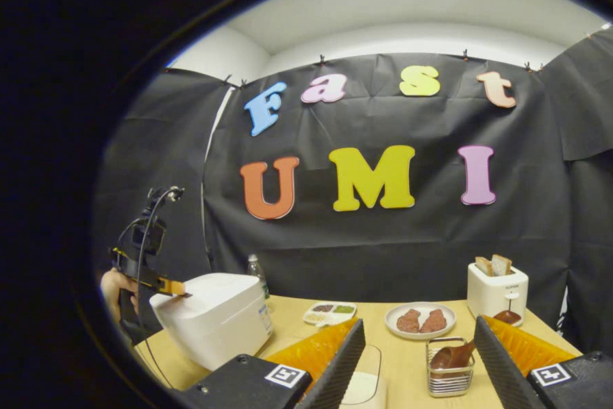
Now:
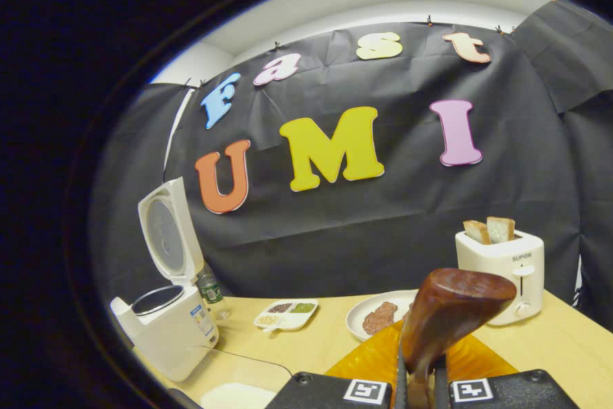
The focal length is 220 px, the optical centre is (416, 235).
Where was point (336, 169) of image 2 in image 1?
[375, 197]
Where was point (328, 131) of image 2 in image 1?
[371, 163]
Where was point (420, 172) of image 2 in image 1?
[443, 207]
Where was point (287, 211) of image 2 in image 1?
[325, 225]
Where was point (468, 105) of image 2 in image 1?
[490, 151]
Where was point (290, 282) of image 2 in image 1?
[321, 286]
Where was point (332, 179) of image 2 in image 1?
[370, 204]
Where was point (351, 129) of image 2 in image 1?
[391, 165]
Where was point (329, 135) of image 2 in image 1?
[372, 167]
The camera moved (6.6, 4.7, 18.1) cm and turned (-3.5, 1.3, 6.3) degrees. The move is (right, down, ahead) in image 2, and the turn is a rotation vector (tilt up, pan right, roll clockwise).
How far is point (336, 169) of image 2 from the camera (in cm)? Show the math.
Match in image 1: (375, 197)
Lens distortion: too large to triangulate
Depth ≈ 69.2 cm
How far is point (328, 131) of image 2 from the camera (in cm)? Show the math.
Match in image 1: (371, 163)
Lens distortion: too large to triangulate
Depth ≈ 65.6 cm
